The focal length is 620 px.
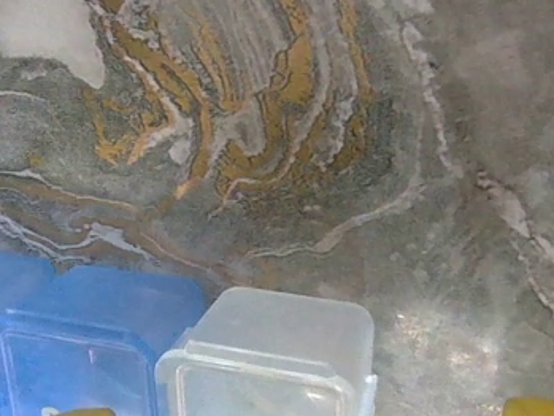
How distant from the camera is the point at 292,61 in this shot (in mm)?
90

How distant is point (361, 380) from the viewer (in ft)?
0.273

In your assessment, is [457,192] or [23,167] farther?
[23,167]

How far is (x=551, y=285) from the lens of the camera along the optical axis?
9.0 centimetres

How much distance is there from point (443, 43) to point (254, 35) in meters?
0.027

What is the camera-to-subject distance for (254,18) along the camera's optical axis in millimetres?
89

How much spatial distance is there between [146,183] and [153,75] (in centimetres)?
1.8

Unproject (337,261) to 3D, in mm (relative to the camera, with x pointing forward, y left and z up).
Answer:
(99, -10, -8)

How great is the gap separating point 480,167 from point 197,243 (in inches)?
1.88

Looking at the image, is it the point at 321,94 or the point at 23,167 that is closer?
the point at 321,94

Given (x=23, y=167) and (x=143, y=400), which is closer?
(x=143, y=400)

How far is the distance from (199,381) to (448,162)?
46mm

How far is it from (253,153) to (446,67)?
32mm

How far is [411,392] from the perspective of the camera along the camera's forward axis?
0.341 feet

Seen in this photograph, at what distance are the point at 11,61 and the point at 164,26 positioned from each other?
2.9 cm

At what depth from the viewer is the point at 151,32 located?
9.5 centimetres

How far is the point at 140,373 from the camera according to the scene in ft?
0.293

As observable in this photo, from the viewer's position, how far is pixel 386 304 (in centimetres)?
9.9

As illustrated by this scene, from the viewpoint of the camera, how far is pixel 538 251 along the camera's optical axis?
8.9 centimetres

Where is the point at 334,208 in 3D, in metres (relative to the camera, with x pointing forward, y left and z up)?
(0.096, -0.009, 0.000)

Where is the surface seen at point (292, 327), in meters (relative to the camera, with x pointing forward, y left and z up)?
(0.091, -0.002, -0.017)
